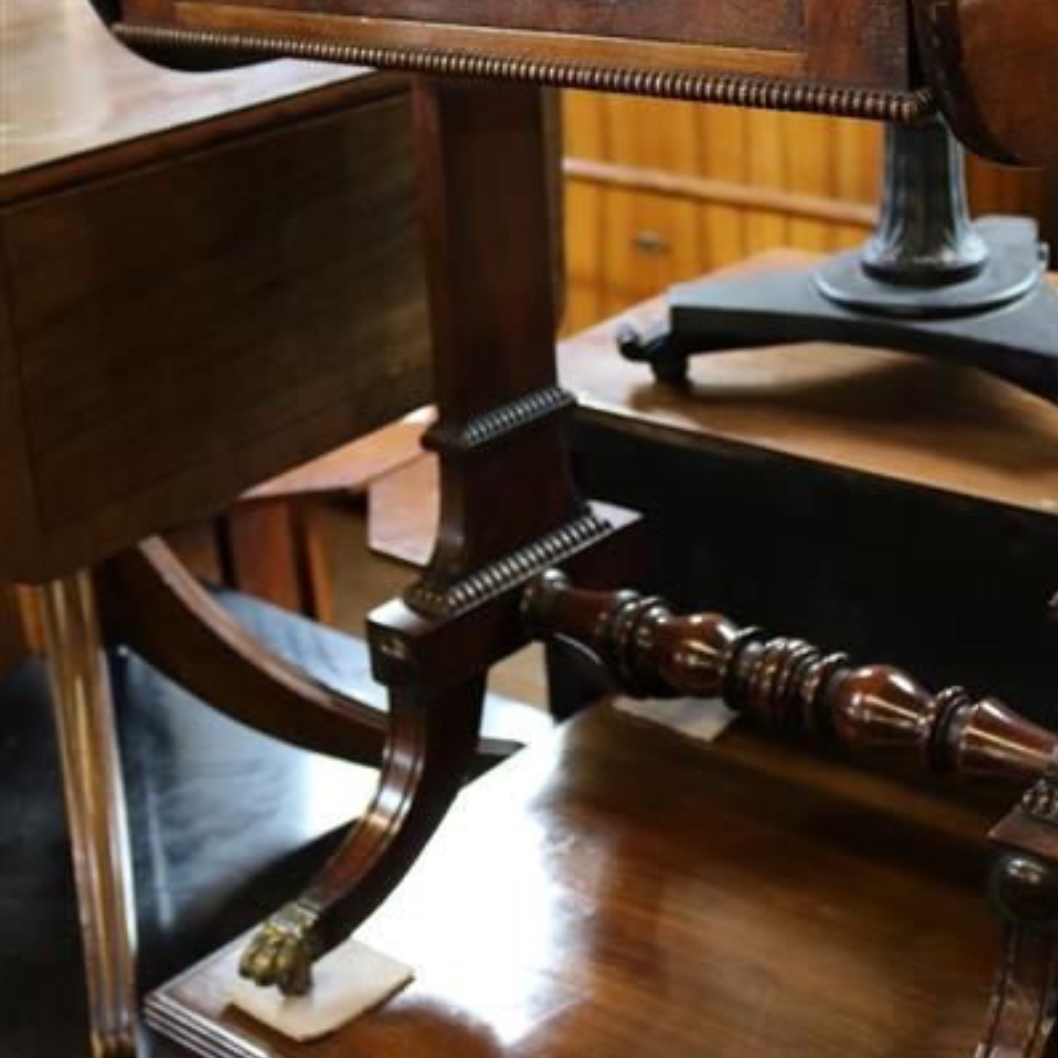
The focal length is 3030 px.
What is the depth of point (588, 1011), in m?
1.615
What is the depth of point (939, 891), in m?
1.717
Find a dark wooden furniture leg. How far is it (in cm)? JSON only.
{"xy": [960, 735], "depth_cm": 149.6}
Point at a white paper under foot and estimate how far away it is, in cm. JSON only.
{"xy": [328, 992], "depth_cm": 163.2}
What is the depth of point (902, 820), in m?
1.800
